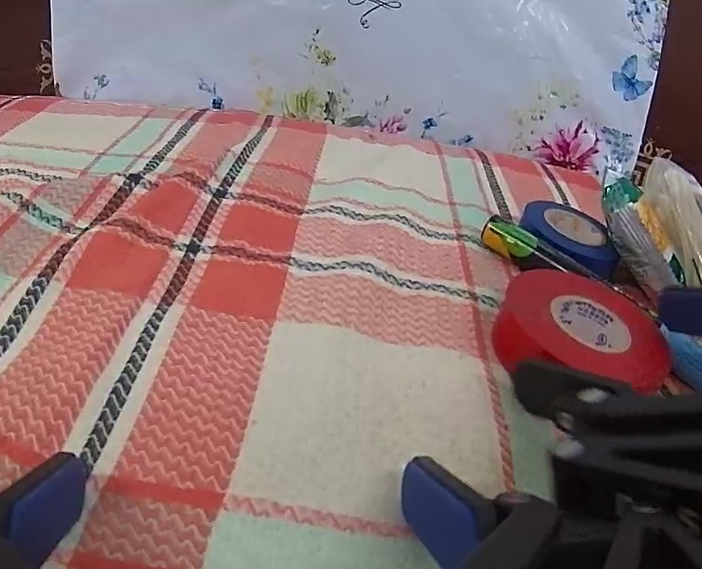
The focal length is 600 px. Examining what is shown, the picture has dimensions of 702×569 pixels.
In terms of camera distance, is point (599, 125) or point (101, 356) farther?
point (599, 125)

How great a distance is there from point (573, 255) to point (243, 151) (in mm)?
178

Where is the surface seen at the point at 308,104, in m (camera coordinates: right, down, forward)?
(-0.028, -0.133, 0.432)

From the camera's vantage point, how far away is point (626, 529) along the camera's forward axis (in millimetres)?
81

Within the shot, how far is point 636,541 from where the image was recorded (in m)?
0.076

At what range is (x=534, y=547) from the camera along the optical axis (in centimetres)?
7.9

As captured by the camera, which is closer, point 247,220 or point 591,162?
point 247,220

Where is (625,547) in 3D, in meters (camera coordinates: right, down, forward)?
(0.042, 0.037, 0.076)

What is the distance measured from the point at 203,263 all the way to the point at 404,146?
19.9cm

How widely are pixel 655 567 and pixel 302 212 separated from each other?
0.224 m

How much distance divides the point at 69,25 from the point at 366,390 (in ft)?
1.237

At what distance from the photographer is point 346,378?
0.186 metres

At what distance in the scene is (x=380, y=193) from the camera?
0.309 m

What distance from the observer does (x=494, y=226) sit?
0.272m

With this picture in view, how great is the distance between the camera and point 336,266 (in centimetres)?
24.2

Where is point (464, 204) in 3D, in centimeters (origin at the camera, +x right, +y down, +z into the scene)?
(6.2, -4.3, 32.1)

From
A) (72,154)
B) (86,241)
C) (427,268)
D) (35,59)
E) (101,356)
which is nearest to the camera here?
(101,356)

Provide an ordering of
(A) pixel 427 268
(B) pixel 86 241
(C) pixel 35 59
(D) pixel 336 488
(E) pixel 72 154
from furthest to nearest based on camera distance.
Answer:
(C) pixel 35 59 → (E) pixel 72 154 → (A) pixel 427 268 → (B) pixel 86 241 → (D) pixel 336 488

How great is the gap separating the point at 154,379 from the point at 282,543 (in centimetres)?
6.7

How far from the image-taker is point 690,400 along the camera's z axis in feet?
0.425

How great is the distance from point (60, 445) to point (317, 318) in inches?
3.88

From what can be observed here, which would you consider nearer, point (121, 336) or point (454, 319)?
point (121, 336)

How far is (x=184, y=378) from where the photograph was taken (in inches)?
6.84
